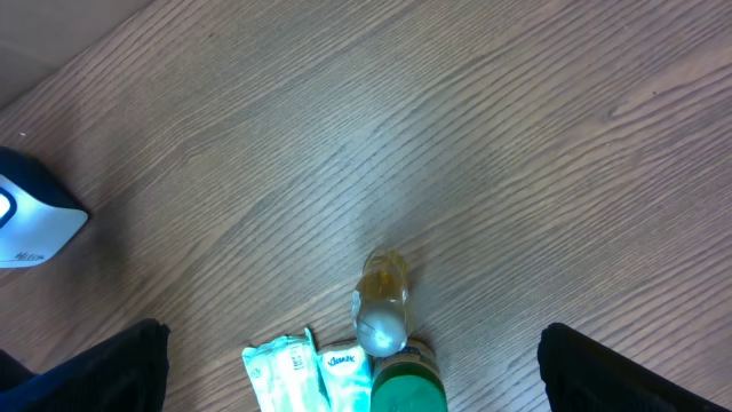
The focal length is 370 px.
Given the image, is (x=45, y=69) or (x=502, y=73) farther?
(x=45, y=69)

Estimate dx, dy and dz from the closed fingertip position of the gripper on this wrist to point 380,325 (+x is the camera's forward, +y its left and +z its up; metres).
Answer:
(0.133, -0.011, -0.040)

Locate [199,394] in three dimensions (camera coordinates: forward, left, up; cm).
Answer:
(41.2, 18.3, -21.3)

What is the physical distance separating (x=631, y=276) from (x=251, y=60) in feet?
1.492

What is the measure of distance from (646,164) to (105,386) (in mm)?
452

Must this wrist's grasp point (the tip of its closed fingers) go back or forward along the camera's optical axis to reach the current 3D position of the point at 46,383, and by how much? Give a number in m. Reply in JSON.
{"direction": "back", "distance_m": 0.033}

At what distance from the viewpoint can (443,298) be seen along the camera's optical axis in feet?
1.271

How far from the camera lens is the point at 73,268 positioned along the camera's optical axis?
0.423m

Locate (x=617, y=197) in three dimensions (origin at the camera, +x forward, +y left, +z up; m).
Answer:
(0.370, -0.256, 0.007)

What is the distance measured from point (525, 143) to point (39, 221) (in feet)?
1.639

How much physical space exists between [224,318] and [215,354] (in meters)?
0.042

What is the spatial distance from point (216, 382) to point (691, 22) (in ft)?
2.022

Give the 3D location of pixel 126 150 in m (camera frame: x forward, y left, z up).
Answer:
(0.414, 0.266, 0.061)

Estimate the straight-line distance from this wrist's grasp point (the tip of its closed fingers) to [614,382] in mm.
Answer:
54

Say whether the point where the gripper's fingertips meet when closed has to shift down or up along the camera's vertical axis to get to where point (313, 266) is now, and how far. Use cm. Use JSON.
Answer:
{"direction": "down", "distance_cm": 3.1}

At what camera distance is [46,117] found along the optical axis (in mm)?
422

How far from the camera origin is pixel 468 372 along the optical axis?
387mm

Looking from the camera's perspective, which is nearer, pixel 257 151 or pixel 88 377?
pixel 88 377

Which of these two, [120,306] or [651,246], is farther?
[120,306]

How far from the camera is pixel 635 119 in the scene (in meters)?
0.367

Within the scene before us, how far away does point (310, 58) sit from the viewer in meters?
0.394

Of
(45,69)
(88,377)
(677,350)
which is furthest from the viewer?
(45,69)

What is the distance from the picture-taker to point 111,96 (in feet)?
1.360

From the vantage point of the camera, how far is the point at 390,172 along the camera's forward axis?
1.277 ft

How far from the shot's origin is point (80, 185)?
1.377ft

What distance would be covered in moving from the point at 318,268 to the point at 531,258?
22.1 cm

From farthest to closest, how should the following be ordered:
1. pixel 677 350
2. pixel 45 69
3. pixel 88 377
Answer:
pixel 45 69 → pixel 677 350 → pixel 88 377
